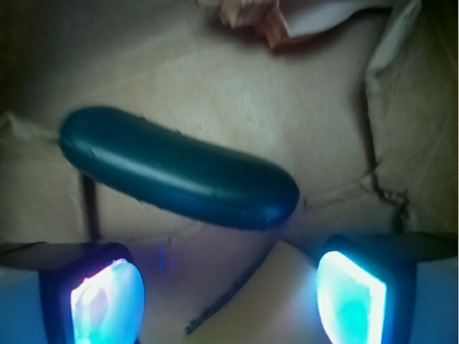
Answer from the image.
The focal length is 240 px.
Prompt: What's the physical length of the glossy dark green cucumber-shaped toy? Use centimeters. Leave out the unit.
Response: 6.8

Prompt: The glossy dark green cucumber-shaped toy — how wide is it in reality? Use centimeters. Leave out the unit.
Response: 2.2

